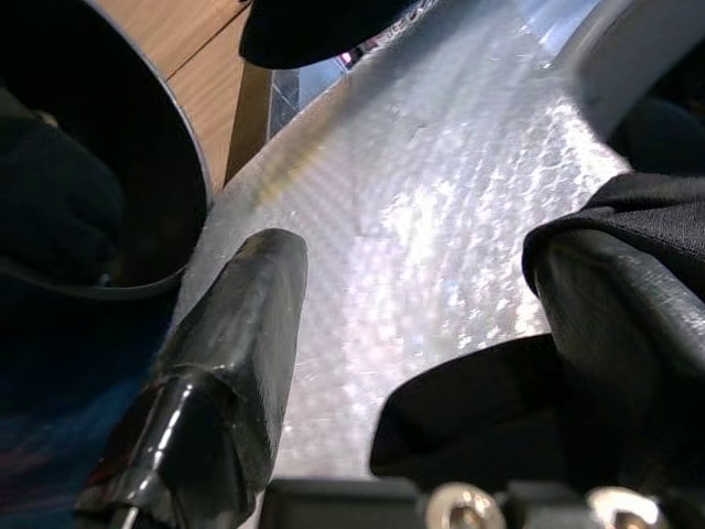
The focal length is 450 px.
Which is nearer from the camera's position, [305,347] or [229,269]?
[229,269]

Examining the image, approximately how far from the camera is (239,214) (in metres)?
0.33

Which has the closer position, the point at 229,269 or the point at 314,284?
the point at 229,269

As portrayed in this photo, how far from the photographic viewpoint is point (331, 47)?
0.34m

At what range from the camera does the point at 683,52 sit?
28.1 cm

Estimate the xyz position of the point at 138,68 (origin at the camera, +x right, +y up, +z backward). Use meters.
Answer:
(-0.209, 0.184, -0.432)

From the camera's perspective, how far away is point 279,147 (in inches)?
14.30

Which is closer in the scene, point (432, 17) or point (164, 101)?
point (432, 17)

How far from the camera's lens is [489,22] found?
266 mm

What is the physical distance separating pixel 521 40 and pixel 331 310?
0.613 ft

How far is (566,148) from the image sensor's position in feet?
0.61

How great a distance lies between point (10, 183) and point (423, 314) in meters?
0.24

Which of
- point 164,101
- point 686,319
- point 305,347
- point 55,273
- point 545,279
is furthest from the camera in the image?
point 164,101

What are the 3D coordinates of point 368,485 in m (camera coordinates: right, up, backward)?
(0.002, -0.027, -0.051)

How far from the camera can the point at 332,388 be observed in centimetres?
17.7

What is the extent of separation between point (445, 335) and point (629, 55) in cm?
21.5

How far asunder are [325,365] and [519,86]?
6.66 inches

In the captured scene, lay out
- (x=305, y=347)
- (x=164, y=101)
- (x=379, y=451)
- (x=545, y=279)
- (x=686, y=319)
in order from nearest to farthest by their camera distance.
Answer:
(x=686, y=319) → (x=545, y=279) → (x=379, y=451) → (x=305, y=347) → (x=164, y=101)

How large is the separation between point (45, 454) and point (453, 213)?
1.044ft

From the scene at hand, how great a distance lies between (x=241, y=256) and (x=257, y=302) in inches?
0.59

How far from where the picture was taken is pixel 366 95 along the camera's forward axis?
30.7 cm

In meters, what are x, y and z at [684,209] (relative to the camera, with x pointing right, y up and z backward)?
(0.057, 0.008, -0.076)

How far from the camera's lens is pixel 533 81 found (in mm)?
226
